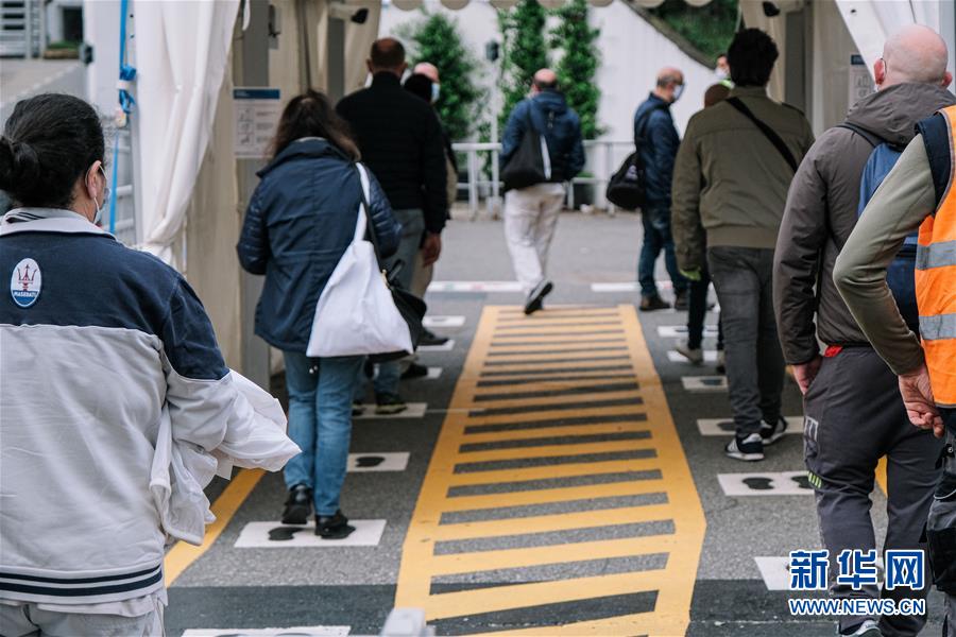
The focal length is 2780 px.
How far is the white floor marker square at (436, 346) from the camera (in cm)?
2142.2
